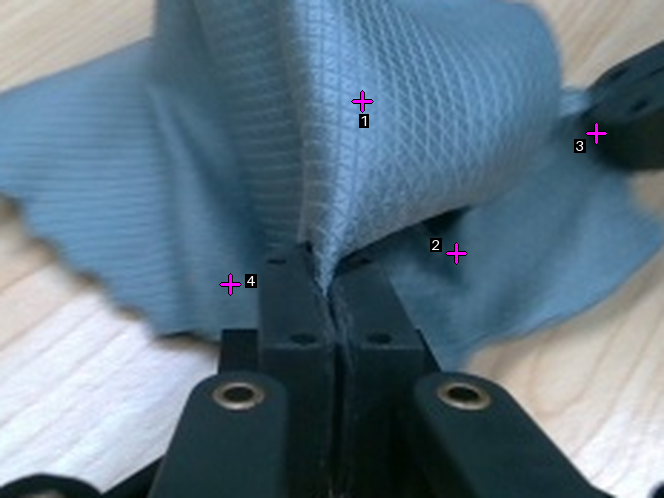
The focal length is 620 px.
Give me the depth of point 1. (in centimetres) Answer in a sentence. It's 10.0 centimetres away.
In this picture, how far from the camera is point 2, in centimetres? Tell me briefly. 15.2 centimetres from the camera.
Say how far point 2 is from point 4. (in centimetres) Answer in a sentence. My estimate is 5.4 centimetres.
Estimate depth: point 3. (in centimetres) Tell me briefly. Maybe 15.8 centimetres.
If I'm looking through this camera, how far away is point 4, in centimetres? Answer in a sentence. I'd say 13.8 centimetres.
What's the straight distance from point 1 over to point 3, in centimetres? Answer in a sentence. I get 8.2 centimetres.
